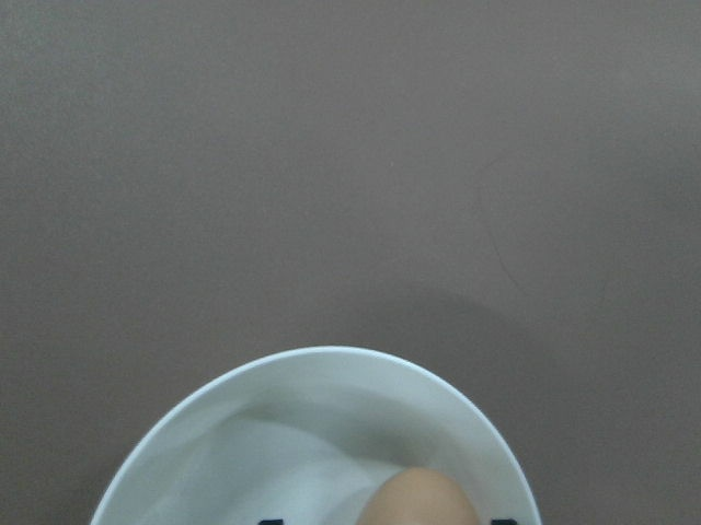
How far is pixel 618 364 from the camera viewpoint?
212 millimetres

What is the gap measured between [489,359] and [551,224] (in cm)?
6.9

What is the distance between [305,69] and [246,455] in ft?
0.495

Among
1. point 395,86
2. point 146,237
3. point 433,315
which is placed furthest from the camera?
point 395,86

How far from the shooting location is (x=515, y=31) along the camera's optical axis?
0.249 m

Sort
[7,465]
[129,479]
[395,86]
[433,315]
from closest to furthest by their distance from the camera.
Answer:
[129,479] → [7,465] → [433,315] → [395,86]

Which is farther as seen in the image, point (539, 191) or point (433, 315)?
point (539, 191)

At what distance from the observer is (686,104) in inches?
10.55

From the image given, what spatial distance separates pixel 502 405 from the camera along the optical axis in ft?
0.634

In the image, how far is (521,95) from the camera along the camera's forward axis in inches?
9.39

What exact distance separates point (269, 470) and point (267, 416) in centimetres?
1.7

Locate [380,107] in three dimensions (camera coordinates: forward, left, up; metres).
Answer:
(0.216, -0.013, 0.067)

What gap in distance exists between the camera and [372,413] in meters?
0.168

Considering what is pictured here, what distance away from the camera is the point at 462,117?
0.740 feet

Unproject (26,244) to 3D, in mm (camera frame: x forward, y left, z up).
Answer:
(165, 105, 7)

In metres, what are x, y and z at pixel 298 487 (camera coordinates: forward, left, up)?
(0.164, 0.017, -0.072)

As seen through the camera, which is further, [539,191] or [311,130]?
[539,191]

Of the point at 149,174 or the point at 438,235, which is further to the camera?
the point at 438,235

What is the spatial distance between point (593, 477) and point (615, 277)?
0.085 metres

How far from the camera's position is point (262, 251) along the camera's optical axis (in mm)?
185

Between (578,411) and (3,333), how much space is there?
205 millimetres

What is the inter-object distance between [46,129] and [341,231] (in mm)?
109

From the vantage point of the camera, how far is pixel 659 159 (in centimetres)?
25.1
